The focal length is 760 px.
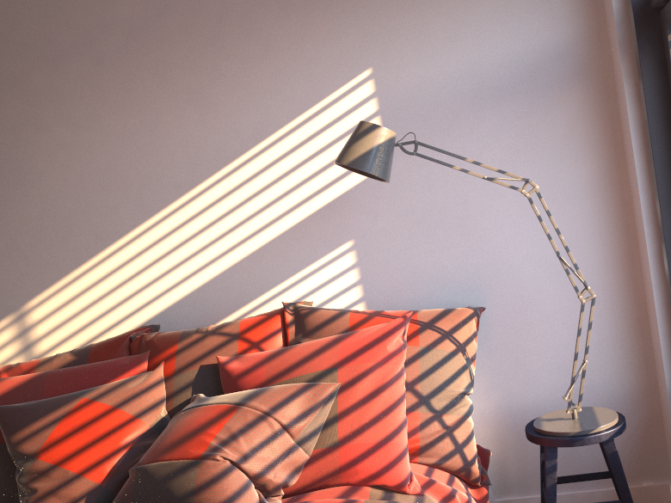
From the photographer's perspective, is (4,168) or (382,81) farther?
(4,168)

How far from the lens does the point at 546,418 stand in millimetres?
2615

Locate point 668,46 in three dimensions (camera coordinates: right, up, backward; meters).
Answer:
(1.07, 0.66, -2.48)

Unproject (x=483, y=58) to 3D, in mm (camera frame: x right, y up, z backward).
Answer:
(560, 727, -2928)

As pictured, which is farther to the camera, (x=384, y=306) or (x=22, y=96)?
(x=22, y=96)

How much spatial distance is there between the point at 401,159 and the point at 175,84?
987mm

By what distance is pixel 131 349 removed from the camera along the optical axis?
3.09 m

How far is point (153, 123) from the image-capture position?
3244mm

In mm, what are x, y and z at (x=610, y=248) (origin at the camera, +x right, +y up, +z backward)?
(1040, 9, -2872)

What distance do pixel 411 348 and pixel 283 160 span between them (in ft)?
3.17

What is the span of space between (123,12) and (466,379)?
6.68ft

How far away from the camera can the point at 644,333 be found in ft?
9.39

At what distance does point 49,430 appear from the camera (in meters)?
2.57

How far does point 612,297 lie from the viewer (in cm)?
288

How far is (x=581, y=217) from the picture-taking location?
2.89m

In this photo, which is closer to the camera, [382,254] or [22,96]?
[382,254]

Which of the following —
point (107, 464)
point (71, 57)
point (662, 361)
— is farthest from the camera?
point (71, 57)

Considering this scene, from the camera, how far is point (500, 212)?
2953 mm

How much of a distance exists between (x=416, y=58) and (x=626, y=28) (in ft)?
2.50

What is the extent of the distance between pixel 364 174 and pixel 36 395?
1467 millimetres

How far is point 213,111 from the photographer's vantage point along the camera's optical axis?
318cm

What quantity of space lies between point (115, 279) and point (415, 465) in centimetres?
160

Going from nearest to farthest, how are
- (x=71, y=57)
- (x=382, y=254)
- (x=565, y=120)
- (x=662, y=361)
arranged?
(x=662, y=361) → (x=565, y=120) → (x=382, y=254) → (x=71, y=57)
